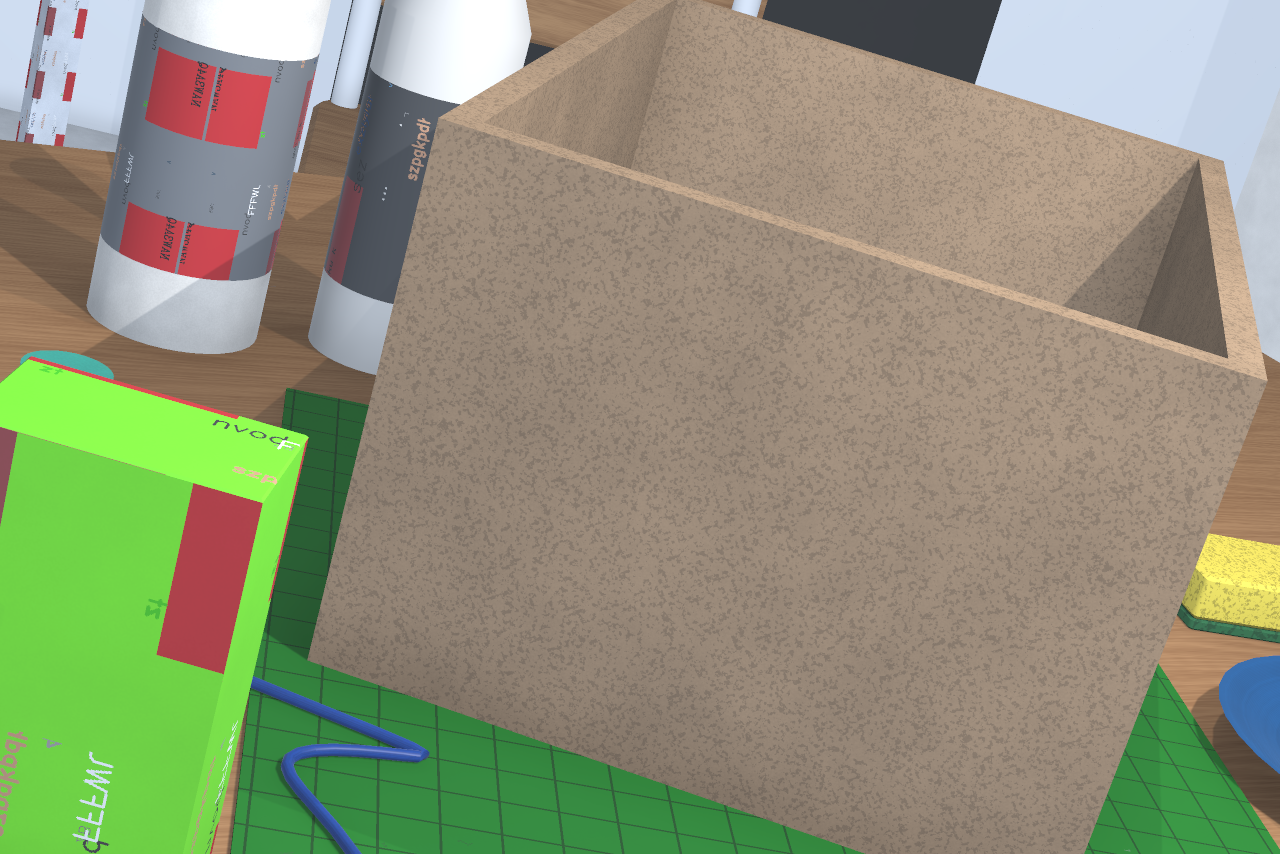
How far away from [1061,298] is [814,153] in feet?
0.482

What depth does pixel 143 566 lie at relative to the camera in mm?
638

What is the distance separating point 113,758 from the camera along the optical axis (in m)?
0.659

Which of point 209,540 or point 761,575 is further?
point 761,575

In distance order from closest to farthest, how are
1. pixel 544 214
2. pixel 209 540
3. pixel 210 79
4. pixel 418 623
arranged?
pixel 209 540 < pixel 544 214 < pixel 418 623 < pixel 210 79

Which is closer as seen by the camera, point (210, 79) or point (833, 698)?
point (833, 698)

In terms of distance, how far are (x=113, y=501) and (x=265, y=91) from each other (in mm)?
509

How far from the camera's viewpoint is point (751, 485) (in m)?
0.822

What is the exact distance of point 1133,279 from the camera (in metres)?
1.161

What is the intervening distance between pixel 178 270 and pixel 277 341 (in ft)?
0.273

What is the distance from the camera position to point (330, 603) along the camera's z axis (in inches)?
34.28

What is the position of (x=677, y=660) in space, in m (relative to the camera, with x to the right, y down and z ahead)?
(0.014, 0.087, 0.848)

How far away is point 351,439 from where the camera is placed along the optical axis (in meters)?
1.094

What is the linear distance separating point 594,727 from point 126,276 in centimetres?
40.8

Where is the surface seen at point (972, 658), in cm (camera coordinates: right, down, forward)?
(12.0, 8.4, 82.5)

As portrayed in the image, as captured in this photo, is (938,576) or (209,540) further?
(938,576)

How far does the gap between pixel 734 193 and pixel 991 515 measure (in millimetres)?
418

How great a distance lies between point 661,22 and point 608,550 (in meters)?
0.388

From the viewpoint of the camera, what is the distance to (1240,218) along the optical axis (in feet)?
9.336

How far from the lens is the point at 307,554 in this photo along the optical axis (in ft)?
3.169

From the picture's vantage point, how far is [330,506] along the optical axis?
3.336ft

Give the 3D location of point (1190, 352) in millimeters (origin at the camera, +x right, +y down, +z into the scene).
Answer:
(188, -25, 781)

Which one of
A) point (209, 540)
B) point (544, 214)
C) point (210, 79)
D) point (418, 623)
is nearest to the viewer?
point (209, 540)
